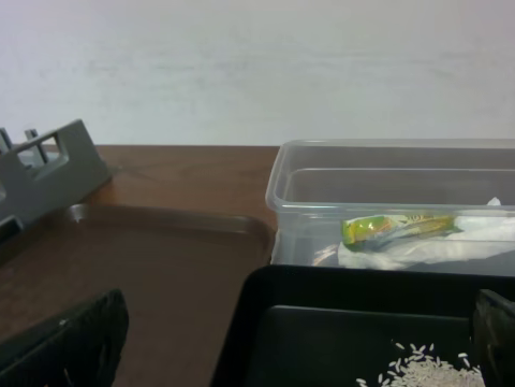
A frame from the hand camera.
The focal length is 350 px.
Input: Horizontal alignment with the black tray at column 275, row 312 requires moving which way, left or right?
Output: left
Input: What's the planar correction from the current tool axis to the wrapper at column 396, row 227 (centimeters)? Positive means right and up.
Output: 9.6, -9.7
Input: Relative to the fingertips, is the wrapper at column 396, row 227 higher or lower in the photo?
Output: higher
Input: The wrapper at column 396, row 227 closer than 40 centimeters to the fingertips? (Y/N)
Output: Y
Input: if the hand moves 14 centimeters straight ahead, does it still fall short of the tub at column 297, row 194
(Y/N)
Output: Y
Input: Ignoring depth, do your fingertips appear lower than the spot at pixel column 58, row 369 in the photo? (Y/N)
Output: N
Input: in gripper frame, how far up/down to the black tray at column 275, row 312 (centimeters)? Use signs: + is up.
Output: -15.1
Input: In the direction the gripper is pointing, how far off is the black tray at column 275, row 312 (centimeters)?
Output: 16.2
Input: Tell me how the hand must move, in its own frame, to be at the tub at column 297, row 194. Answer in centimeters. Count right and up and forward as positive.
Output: 0.2, -9.4, 28.5
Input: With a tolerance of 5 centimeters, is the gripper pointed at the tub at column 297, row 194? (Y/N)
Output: N
